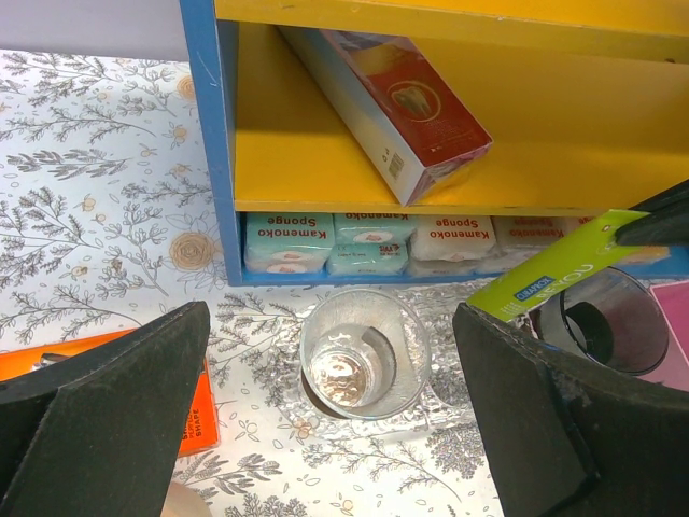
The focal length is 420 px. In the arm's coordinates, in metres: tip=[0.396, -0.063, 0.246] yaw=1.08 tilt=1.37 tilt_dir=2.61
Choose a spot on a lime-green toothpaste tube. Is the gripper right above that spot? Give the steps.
Lime-green toothpaste tube: at (585, 252)
Where the gripper would land: (285, 409)
Error right in the image ≈ 0.137 m
Error up in the image ≈ 0.053 m
Image right, in the arm's axes = (cos(yaw), sin(yaw)) = (cos(1.08), sin(1.08)) = (0.471, 0.882)
Image up, in the arm's axes = (-sin(yaw), cos(yaw)) = (-0.882, 0.471)
Move = error right × image right + error up × image up = 0.137 × (0.471, 0.882) + 0.053 × (-0.882, 0.471) = (0.018, 0.146) m
Goal = tip + move = (0.396, -0.063) + (0.018, 0.146) = (0.414, 0.083) m
Length of the move = √(0.018² + 0.146²) = 0.147 m
Lined up (within 0.02 m)? 0.147 ≥ 0.02, so no
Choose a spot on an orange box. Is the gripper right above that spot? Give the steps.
Orange box: at (201, 435)
Where the gripper would land: (285, 409)
Error right in the image ≈ -0.061 m
Error up in the image ≈ -0.024 m
Image right, in the arm's axes = (cos(yaw), sin(yaw)) = (cos(1.08), sin(1.08)) = (0.471, 0.882)
Image up, in the arm's axes = (-sin(yaw), cos(yaw)) = (-0.882, 0.471)
Move = error right × image right + error up × image up = -0.061 × (0.471, 0.882) + (-0.024) × (-0.882, 0.471) = (-0.008, -0.065) m
Goal = tip + move = (0.396, -0.063) + (-0.008, -0.065) = (0.388, -0.128) m
Length of the move = √((-0.008)² + (-0.065)²) = 0.065 m
Lined up (within 0.02 m)? 0.065 ≥ 0.02, so no
